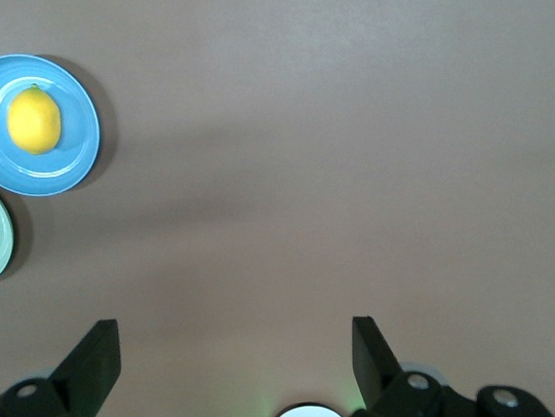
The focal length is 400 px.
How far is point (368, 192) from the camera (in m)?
0.593
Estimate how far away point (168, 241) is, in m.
0.617
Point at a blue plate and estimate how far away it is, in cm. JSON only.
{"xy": [71, 151], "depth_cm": 57.2}
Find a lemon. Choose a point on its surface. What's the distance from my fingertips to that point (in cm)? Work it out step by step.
Where the fingertips would meet: at (236, 323), depth ≈ 16.4 cm
Lemon: at (34, 121), depth ≈ 50.8 cm
Forward = object depth − fingertip depth = 50.8 − 16.4 = 34.4 cm
Right of the fingertips ≈ -28.4 cm
Down from the fingertips ≈ -13.3 cm
Total distance = √(forward² + right² + down²) = √(34.4² + (-28.4)² + (-13.3)²) = 46.5 cm
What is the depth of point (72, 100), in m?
0.555
